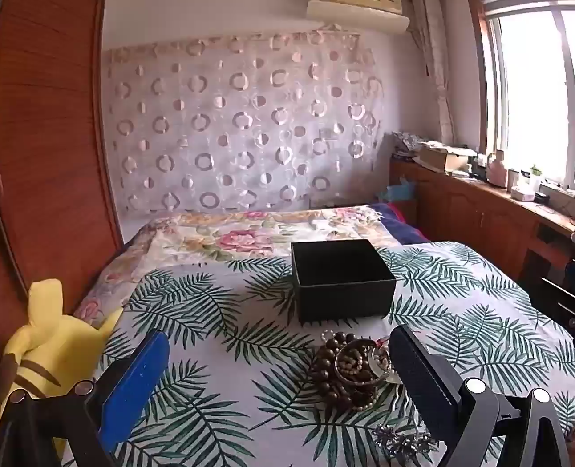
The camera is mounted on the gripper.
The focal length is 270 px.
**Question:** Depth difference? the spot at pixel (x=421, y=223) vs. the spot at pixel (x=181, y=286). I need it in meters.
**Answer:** ~1.52m.

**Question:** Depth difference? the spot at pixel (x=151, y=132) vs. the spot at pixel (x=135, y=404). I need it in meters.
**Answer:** ~1.82m.

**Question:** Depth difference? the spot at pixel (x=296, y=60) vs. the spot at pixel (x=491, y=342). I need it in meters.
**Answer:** ~1.61m.

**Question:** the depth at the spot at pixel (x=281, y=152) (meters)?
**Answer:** ~2.15m.

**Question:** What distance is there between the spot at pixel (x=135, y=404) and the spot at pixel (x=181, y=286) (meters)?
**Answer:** ~0.38m.

